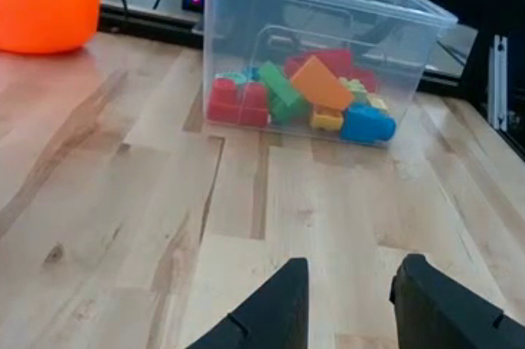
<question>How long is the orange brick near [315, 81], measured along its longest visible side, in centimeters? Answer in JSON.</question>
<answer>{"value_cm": 6.2}</answer>
